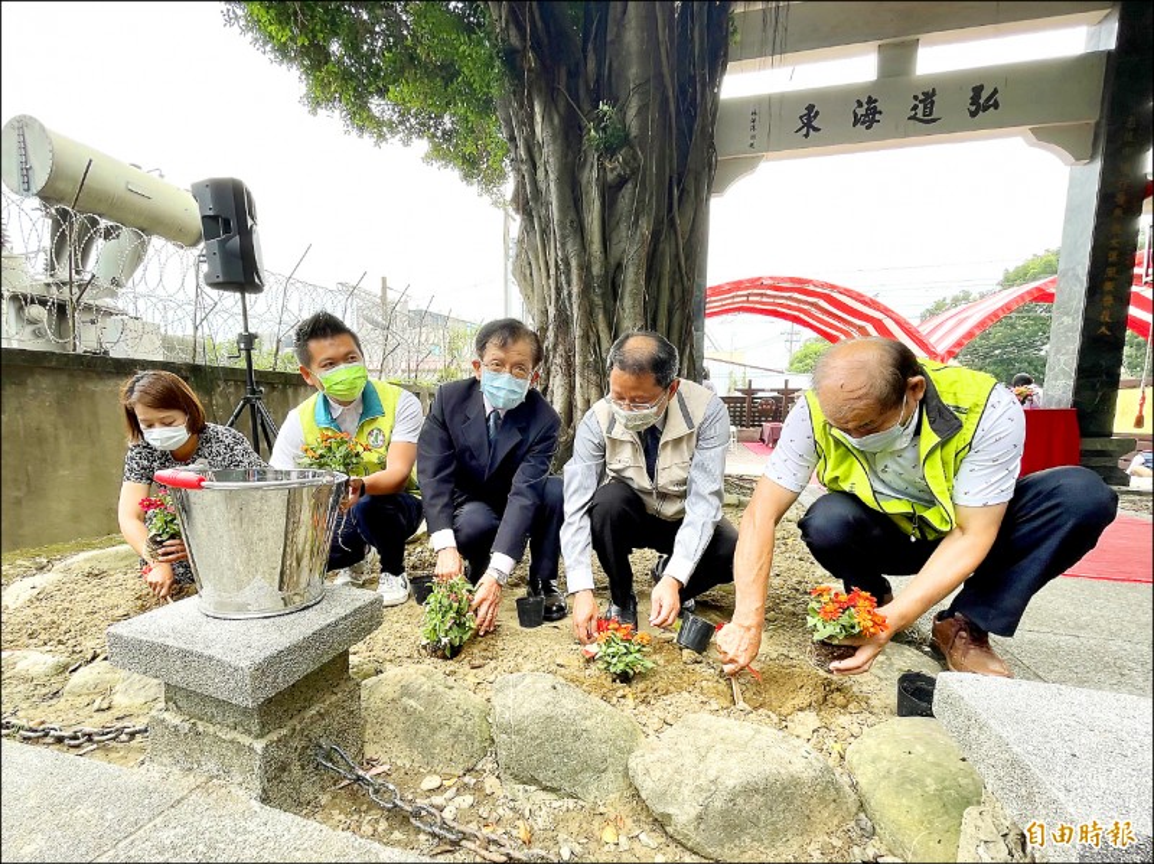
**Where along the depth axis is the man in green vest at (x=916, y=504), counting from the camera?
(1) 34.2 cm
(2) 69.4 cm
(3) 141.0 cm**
(3)

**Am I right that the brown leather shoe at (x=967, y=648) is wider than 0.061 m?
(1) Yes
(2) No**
(1)

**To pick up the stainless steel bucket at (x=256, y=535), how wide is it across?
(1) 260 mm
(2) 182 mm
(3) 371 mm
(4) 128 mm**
(1)

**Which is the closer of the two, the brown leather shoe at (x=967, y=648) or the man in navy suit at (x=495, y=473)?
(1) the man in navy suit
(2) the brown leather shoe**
(2)

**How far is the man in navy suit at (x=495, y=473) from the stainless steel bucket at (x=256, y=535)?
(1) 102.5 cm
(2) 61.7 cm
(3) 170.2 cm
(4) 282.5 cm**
(1)

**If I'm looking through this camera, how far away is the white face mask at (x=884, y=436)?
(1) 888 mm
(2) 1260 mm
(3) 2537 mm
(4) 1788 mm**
(2)

